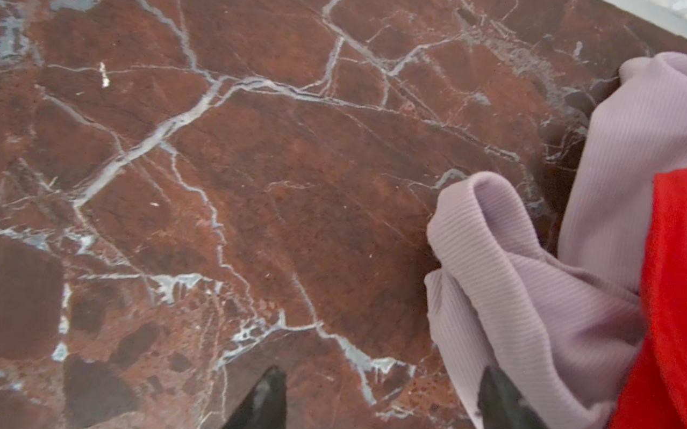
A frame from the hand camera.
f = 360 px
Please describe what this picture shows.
The picture shows a reddish-brown, marble-patterned surface with pale veins, with a ribbed, pale mauve fabric and a bright red fabric lying at the right and dark gripper tips at the bottom edge.

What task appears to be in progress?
Possibly picking up or handling fabric

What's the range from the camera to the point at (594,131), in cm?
15.4

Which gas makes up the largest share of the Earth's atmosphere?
Nitrogen

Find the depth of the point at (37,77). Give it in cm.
17.6

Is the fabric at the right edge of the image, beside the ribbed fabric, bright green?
No, the fabric at the right edge is bright red.

